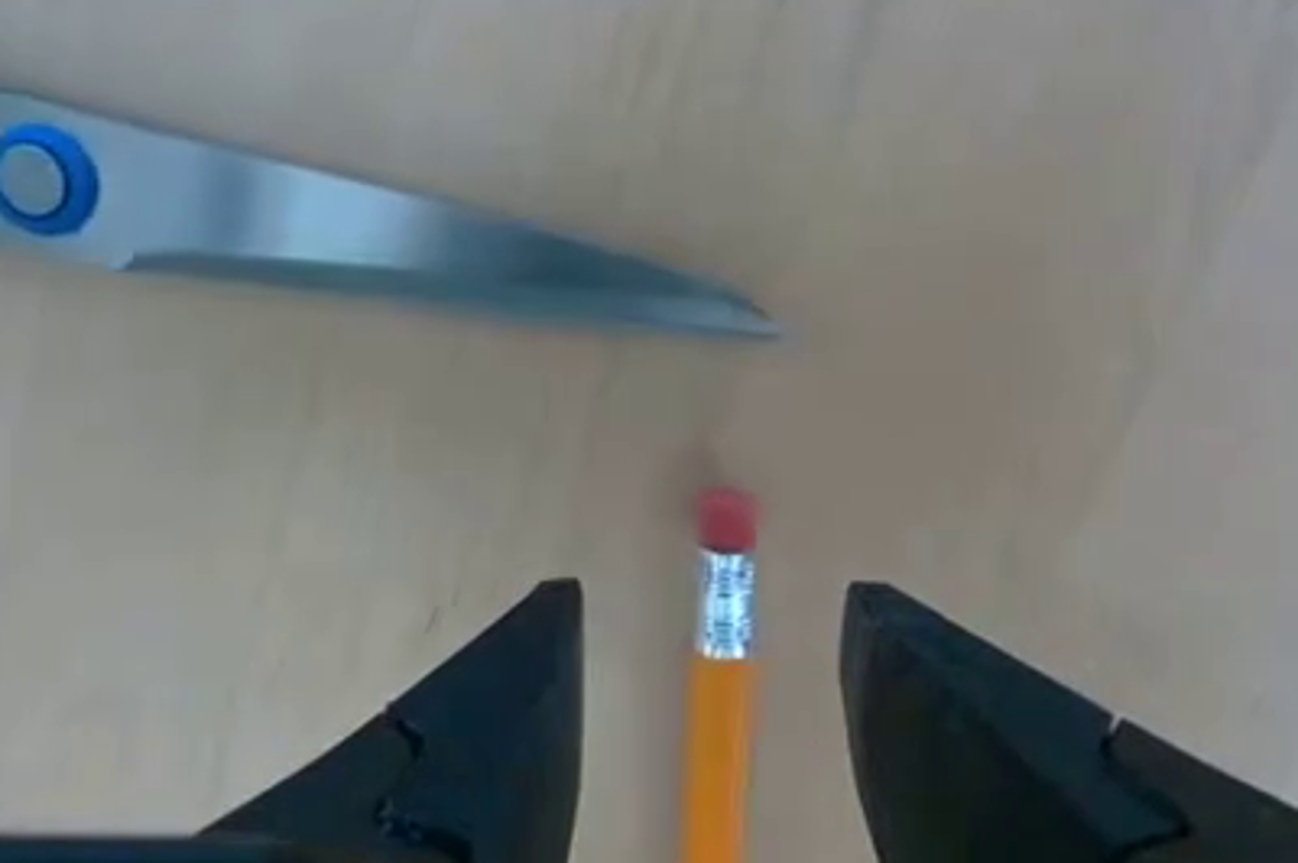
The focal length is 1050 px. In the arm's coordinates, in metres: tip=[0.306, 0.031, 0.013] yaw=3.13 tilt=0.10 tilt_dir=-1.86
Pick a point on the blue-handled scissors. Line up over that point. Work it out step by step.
Blue-handled scissors: pixel (215, 180)
Where the gripper would land: (694, 572)
Offset right in the image ≈ -0.051 m
Offset up in the image ≈ 0.045 m
Image right, in the arm's axes = (cos(yaw), sin(yaw)) = (cos(3.13), sin(3.13)) = (-1.000, 0.012)
Image up, in the arm's axes = (-sin(yaw), cos(yaw)) = (-0.012, -1.000)
Move = offset right * image right + offset up * image up = -0.051 * (-1.000, 0.012) + 0.045 * (-0.012, -1.000) = (0.050, -0.046) m
Goal = tip + move = (0.306, 0.031) + (0.050, -0.046) = (0.356, -0.015) m
Distance to move = sqrt(0.050^2 + (-0.046)^2) = 0.068 m
Lined up already (within 0.02 m)? 0.068 >= 0.02, so no
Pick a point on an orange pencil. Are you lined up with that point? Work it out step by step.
Orange pencil: pixel (712, 780)
Where the gripper would land: (694, 572)
Offset right in the image ≈ 0.003 m
Offset up in the image ≈ -0.028 m
Image right, in the arm's axes = (cos(yaw), sin(yaw)) = (cos(3.13), sin(3.13)) = (-1.000, 0.012)
Image up, in the arm's axes = (-sin(yaw), cos(yaw)) = (-0.012, -1.000)
Move = offset right * image right + offset up * image up = 0.003 * (-1.000, 0.012) + (-0.028) * (-0.012, -1.000) = (-0.003, 0.028) m
Goal = tip + move = (0.306, 0.031) + (-0.003, 0.028) = (0.303, 0.059) m
Distance to move = sqrt((-0.003)^2 + 0.028^2) = 0.028 m
Lined up (within 0.02 m)? 0.028 >= 0.02, so no
